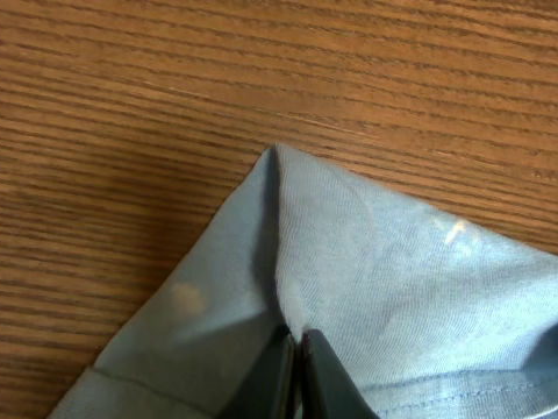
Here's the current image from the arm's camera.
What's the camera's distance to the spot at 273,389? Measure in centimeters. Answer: 6
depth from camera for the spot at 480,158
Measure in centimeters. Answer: 13
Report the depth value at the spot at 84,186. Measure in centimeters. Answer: 11
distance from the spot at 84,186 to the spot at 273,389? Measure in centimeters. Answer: 8
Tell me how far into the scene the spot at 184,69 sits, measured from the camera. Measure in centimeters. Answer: 12
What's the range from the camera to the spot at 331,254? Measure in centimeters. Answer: 11
